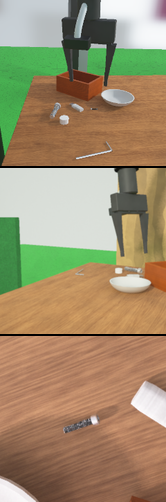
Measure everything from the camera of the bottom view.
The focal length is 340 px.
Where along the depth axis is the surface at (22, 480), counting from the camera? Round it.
Somewhere near 22cm.
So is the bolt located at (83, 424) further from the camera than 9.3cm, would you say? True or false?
true
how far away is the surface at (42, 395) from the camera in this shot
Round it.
I'd say 20cm.
